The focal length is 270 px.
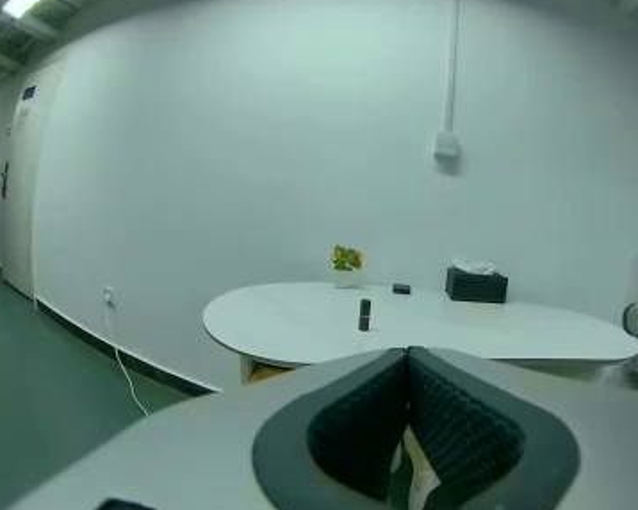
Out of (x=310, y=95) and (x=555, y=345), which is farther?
(x=310, y=95)

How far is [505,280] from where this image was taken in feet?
2.60

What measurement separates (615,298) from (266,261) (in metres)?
1.60

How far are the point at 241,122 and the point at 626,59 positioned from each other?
6.524ft

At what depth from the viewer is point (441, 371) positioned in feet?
0.27

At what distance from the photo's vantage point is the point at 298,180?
1.10 metres

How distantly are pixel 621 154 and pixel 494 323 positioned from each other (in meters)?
1.07

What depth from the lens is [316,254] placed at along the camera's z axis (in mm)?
1112

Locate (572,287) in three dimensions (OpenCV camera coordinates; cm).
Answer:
(104.8, 17.8, 80.9)

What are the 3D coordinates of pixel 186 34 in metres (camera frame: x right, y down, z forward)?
(-0.836, -1.171, 1.238)

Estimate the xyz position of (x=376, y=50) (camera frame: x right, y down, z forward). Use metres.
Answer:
(0.197, -0.873, 0.947)

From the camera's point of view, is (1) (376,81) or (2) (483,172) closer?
(2) (483,172)

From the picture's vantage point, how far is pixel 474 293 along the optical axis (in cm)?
82.8

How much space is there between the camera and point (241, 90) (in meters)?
1.15

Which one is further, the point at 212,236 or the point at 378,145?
the point at 212,236

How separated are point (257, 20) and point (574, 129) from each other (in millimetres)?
1615

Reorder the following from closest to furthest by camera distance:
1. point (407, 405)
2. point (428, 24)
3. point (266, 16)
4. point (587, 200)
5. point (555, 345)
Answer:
point (407, 405) < point (555, 345) < point (587, 200) < point (428, 24) < point (266, 16)

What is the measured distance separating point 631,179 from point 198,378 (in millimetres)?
2367

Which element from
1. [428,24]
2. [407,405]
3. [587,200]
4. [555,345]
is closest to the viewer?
[407,405]

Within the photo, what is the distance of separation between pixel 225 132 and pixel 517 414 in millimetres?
1369

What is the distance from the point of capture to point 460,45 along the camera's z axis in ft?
2.73

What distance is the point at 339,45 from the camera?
99.2cm

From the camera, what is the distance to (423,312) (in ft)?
2.42
